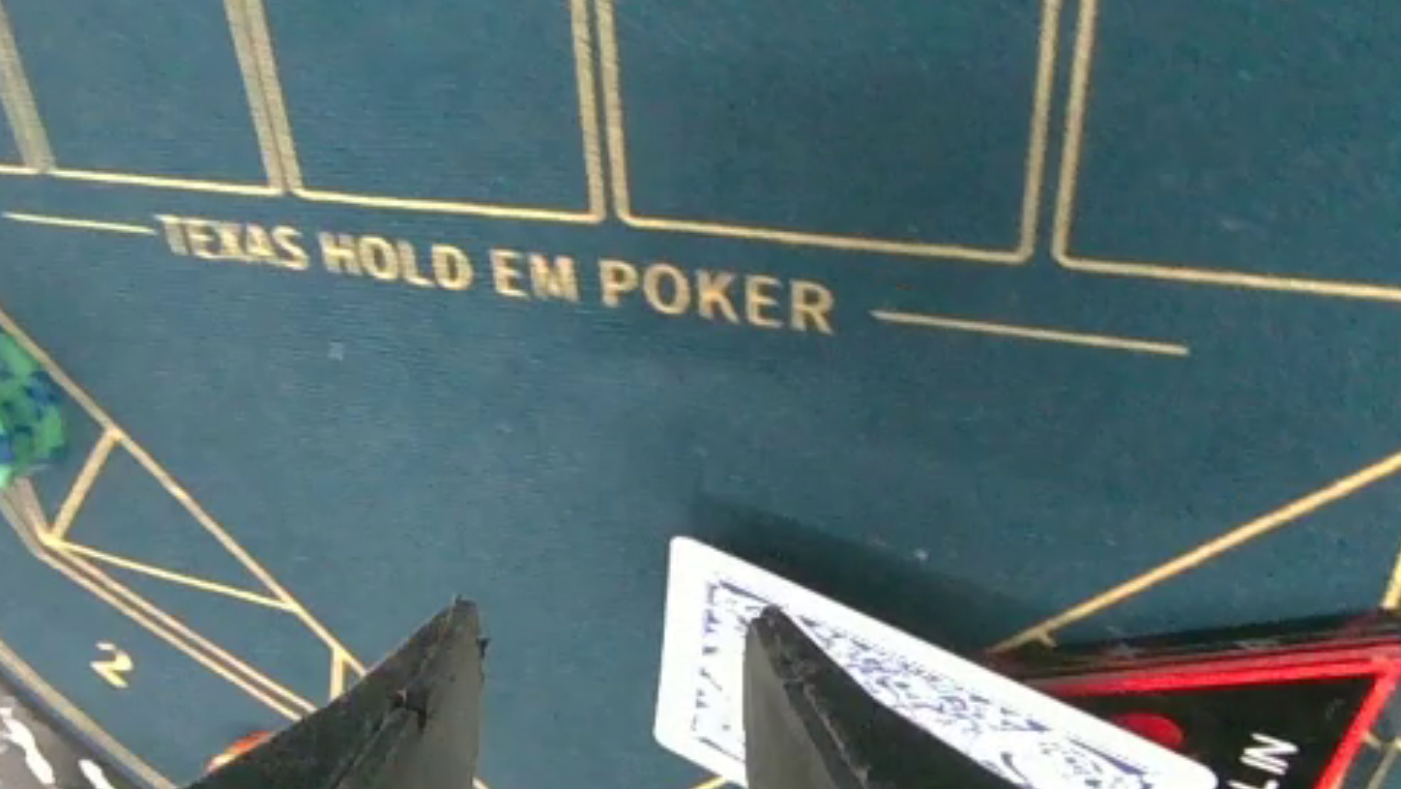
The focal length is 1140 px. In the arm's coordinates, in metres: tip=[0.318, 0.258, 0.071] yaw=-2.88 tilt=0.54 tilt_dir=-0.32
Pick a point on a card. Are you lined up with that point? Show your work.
Card: pixel (1118, 781)
Spot straight below the gripper: (745, 461)
Gap right in the picture ~ 0.066 m
Gap up in the picture ~ -0.035 m
Picture right, in the arm's axes = (cos(yaw), sin(yaw)) = (cos(-2.88), sin(-2.88)) = (-0.966, -0.259)
Picture up, in the arm's axes = (-sin(yaw), cos(yaw)) = (0.259, -0.966)
Move = gap right * picture right + gap up * picture up = 0.066 * (-0.966, -0.259) + (-0.035) * (0.259, -0.966) = (-0.073, 0.017) m
Target = tip + move = (0.318, 0.258) + (-0.073, 0.017) = (0.245, 0.275) m
Length of the move = sqrt((-0.073)**2 + 0.017**2) = 0.075 m
Lined up (within 0.02 m)? 0.075 >= 0.02, so no
